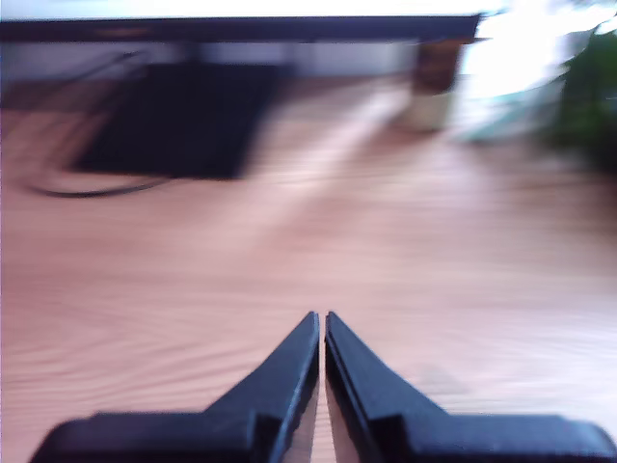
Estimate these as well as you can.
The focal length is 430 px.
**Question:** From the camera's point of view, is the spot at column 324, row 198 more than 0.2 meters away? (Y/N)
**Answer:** Y.

